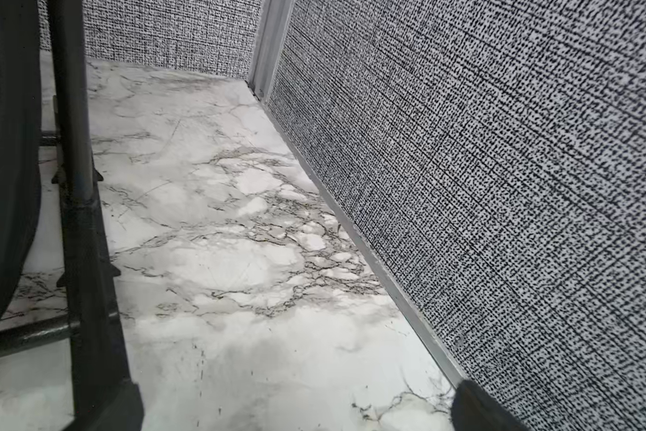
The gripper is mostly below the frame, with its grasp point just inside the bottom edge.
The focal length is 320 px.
You're looking through the wrist camera. How would you move to aim straight at the fabric at <520, 98>? In mm, please.
186 mm right / 52 mm up.
How much more must the gripper move forward for its fingers to be level with the fabric at <520, 98>? In mm, please.
Approximately 228 mm.
